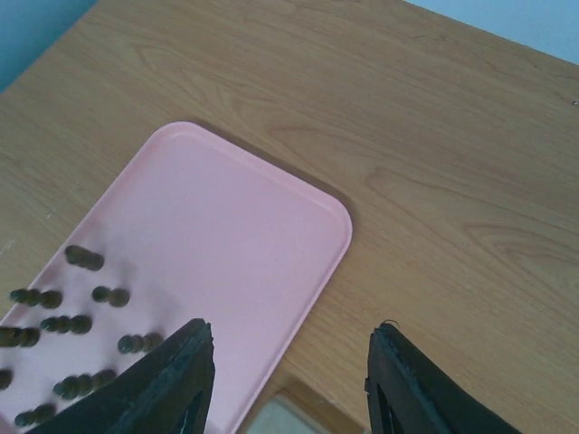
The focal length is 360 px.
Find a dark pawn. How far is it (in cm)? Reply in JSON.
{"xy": [79, 257], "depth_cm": 29.2}
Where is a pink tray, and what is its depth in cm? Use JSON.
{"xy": [212, 234], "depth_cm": 31.7}
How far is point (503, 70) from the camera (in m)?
0.338
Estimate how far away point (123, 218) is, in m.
0.334
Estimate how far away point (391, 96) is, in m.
0.345
